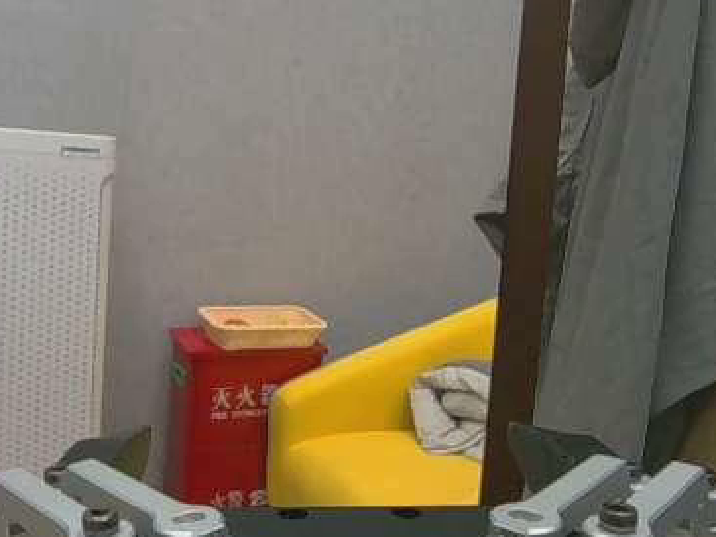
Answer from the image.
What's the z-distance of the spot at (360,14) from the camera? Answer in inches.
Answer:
67.4 inches or so.
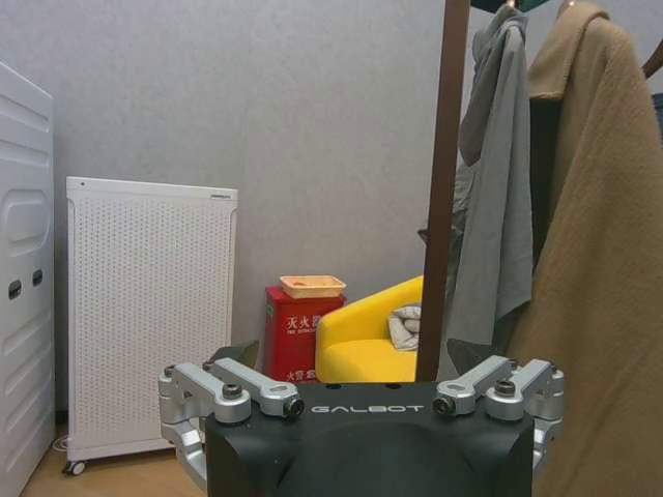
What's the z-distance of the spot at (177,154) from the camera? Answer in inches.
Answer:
59.5 inches or so.
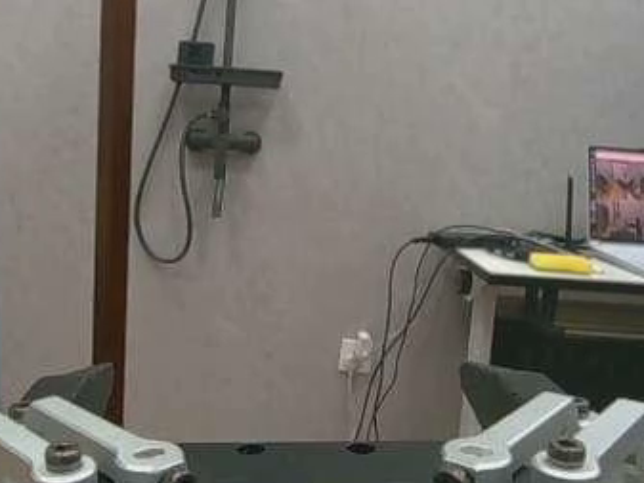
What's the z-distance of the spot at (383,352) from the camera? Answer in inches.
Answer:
80.3 inches or so.
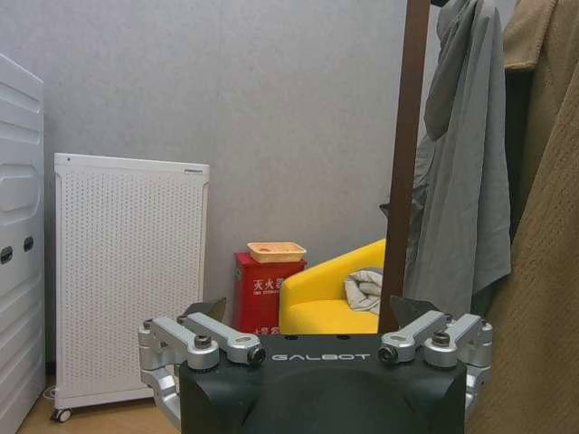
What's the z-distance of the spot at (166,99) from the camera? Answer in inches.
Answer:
56.4 inches or so.
